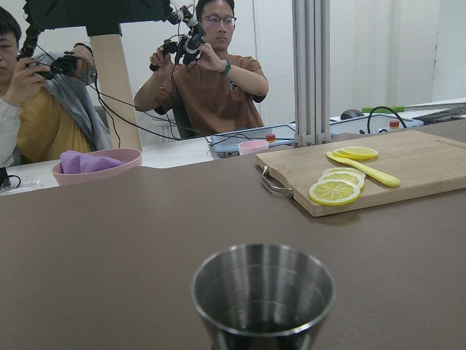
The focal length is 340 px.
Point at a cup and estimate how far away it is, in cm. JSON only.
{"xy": [263, 297], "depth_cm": 23.3}
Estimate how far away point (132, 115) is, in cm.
116.3
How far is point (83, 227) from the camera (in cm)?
43.4
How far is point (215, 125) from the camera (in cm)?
158.9
